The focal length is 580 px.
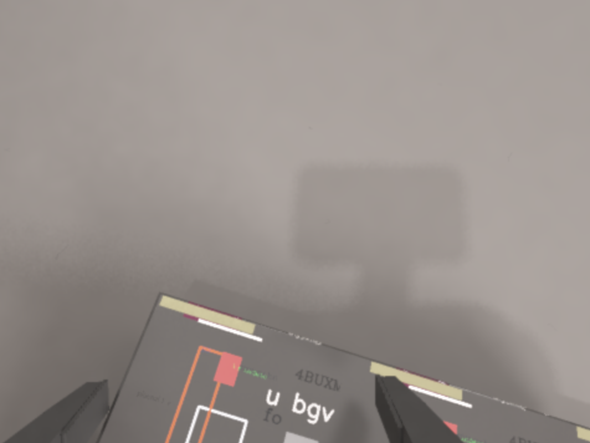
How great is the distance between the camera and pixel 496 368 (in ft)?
0.639

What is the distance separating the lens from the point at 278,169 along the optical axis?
21.9 cm

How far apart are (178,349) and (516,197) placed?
6.12 inches

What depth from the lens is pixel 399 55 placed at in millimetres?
265

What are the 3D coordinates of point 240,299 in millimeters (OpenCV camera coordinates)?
(-18, 25, 189)

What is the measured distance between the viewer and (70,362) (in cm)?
16.9

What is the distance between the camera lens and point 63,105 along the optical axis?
21.4 centimetres

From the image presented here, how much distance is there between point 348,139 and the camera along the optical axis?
23.3 centimetres

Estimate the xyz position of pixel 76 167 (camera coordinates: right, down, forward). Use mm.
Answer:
(-77, -19, 202)

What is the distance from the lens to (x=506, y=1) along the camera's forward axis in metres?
0.304

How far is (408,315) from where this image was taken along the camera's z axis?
198mm

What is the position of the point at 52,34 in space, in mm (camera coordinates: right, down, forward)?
(-98, -76, 231)

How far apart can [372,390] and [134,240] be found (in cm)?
9.2

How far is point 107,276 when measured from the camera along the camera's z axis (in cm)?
18.4

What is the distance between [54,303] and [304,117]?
11.8 cm
